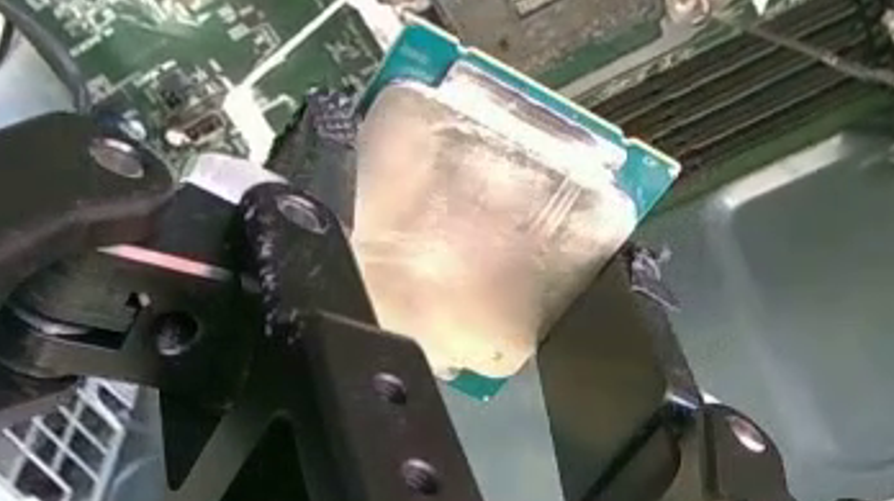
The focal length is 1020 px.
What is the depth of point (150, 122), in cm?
32.6
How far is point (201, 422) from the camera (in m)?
0.109
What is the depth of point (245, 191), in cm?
11.6
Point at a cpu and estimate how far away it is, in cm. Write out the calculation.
Location: (489, 224)
Edges: (355, 153), (585, 284)
Size in the image = √((585 − 355)² + (284 − 153)²) = 265 px
Real size ≈ 3.9 cm
Distance from the camera = focal length × real size ÷ size in the image = 1020 × 3.9 ÷ 265 = 15.0 cm
